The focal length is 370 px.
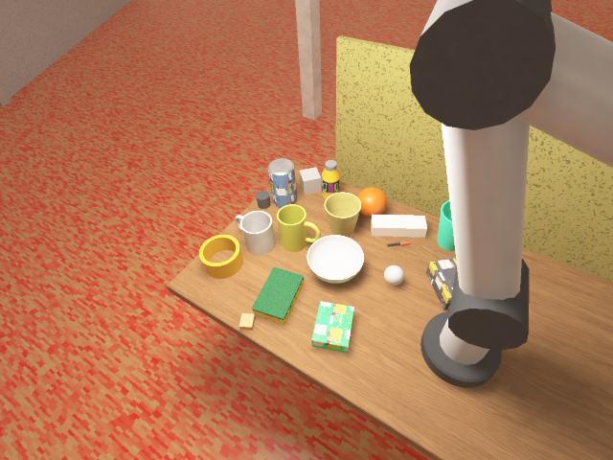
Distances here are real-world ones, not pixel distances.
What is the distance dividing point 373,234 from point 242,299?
34.7 centimetres

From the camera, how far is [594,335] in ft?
2.338

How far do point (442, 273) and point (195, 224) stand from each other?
1.331m

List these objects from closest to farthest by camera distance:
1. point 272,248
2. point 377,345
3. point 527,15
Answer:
point 527,15
point 377,345
point 272,248

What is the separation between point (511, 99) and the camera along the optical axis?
0.298 metres

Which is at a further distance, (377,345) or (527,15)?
(377,345)

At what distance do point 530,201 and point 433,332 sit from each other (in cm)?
63.4

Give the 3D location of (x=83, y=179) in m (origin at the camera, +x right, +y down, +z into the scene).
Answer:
(-1.264, -0.285, 2.098)

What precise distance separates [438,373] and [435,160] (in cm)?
71.8

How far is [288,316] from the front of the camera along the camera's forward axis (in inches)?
30.26

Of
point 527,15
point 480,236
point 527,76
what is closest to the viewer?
point 527,15

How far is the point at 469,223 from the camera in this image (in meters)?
0.428

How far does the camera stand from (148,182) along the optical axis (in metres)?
2.051

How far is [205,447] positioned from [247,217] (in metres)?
0.786

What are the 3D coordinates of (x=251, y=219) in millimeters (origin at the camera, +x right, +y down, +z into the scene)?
(-132, -24, 889)

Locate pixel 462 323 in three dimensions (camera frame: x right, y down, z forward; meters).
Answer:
(0.227, 0.136, 0.539)

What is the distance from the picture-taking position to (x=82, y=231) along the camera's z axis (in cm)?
182.2

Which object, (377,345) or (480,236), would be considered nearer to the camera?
(480,236)

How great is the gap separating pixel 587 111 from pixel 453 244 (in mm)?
577

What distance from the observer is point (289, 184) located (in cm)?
93.1

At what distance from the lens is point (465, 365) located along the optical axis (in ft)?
2.140

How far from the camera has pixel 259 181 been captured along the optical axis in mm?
2008

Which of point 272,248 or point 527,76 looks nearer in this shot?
point 527,76
